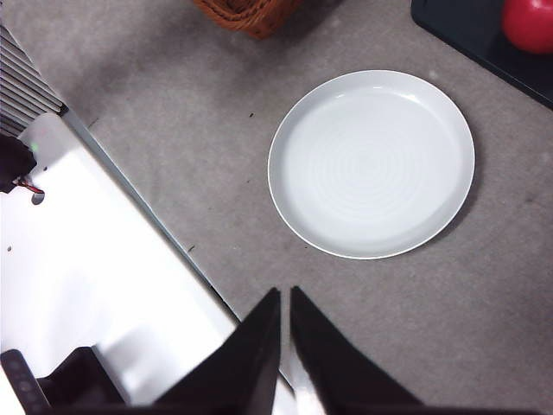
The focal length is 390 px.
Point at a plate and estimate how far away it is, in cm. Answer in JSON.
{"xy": [371, 155], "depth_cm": 37.4}
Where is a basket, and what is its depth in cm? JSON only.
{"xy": [257, 17], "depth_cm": 39.1}
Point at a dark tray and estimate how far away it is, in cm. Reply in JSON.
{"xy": [467, 25], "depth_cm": 38.1}
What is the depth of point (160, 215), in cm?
42.7
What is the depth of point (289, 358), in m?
0.347
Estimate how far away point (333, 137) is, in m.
0.390
